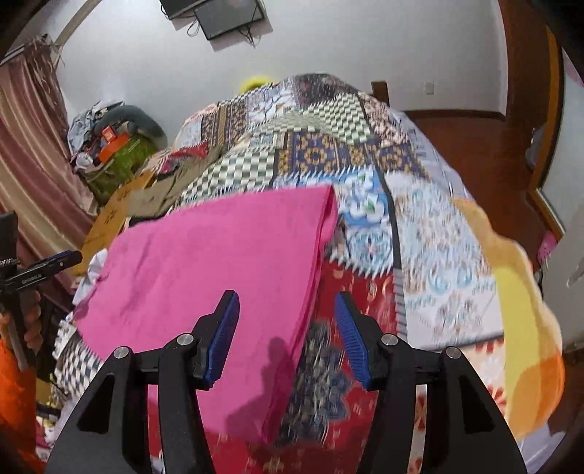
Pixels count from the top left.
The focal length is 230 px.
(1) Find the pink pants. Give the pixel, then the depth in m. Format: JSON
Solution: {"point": [218, 274], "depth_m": 0.217}
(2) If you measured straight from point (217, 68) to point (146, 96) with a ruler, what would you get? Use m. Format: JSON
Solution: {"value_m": 0.622}
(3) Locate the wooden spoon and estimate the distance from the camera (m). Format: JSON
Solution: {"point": null, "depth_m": null}
